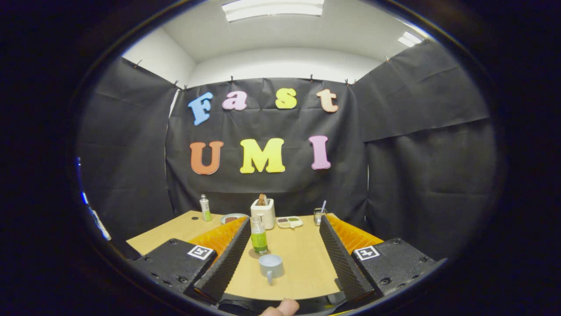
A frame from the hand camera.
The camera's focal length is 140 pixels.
Taking depth into account, what's the distance between the bench at (303,259) and the round coaster at (258,253)? A rough figure will do.
~185 millimeters
For this image, is the round coaster at (258,253) less than 800 millimeters away from the camera? Yes or no?
yes
What's the camera's distance to the bench at (303,259)? A rough figure will do.
~412 millimeters
For this image, determine the depth of the point at (233,72). A rough figure will do.
~1182 millimeters
Report the depth value at the point at (271,168). A rough figure will do.
~1056 millimeters
From where this photo was taken, how far away is the point at (340,132)? A rough figure will do.
~1106 millimeters
I'd like the distance from the camera to the point at (385,155). A rough figure will do.
~872 millimeters
